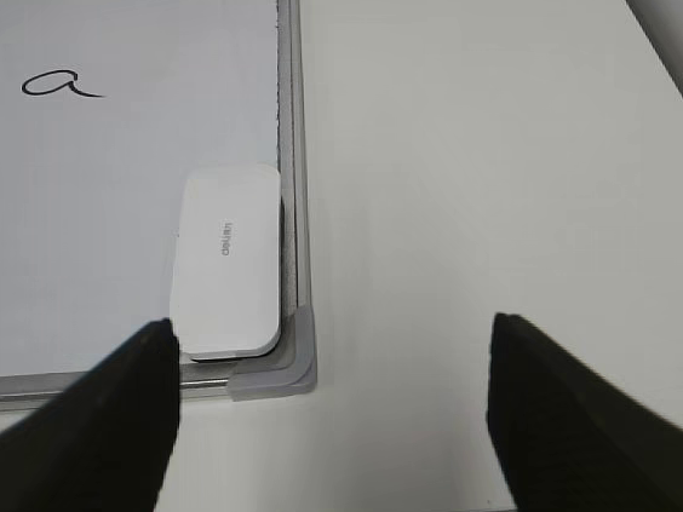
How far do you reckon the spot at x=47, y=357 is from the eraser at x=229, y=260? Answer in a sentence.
distance from the spot at x=47, y=357 to the eraser at x=229, y=260 is roughly 4.7 in
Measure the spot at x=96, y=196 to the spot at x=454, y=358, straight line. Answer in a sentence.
distance from the spot at x=96, y=196 to the spot at x=454, y=358 is roughly 10.4 in
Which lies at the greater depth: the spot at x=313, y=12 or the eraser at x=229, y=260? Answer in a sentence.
Given the spot at x=313, y=12 and the eraser at x=229, y=260, the farther one from the lens is the spot at x=313, y=12.
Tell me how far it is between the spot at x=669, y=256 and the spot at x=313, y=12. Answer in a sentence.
The real-world distance between the spot at x=669, y=256 and the spot at x=313, y=12 is approximately 13.8 in.
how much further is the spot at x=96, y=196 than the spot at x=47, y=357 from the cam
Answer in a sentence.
The range offset of the spot at x=96, y=196 beyond the spot at x=47, y=357 is 2.6 in.
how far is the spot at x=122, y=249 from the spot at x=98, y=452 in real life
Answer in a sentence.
The distance separating the spot at x=98, y=452 and the spot at x=122, y=249 is roughly 12.7 in.
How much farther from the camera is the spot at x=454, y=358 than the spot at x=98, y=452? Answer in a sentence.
Measured from the camera, the spot at x=454, y=358 sits behind the spot at x=98, y=452 by 10.2 in.
